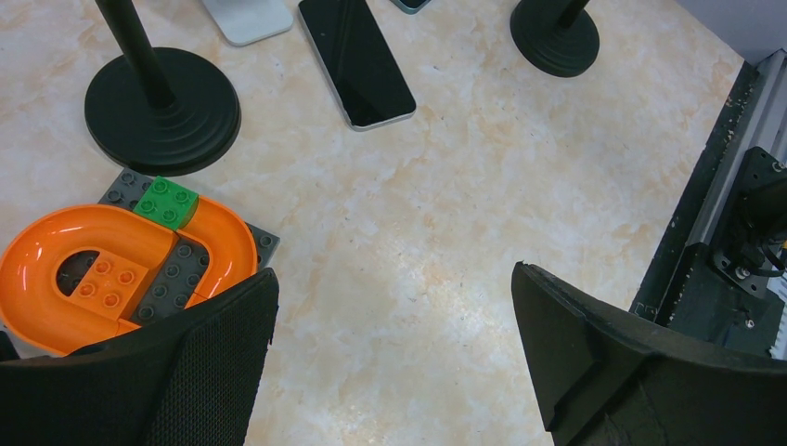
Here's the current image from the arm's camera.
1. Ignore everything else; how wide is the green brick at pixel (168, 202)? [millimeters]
Approximately 35 mm.
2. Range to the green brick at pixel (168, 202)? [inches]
It's about 11.2 in away.
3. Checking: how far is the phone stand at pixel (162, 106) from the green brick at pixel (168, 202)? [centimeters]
8.3 cm
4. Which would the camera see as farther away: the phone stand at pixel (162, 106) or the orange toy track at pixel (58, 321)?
The phone stand.
